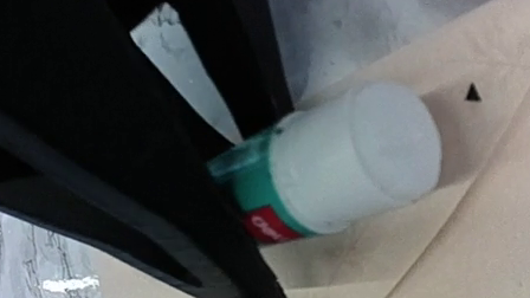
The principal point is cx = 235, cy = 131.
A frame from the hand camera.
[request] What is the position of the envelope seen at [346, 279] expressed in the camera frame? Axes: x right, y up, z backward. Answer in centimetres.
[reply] [2.6, -3.4, -8.8]
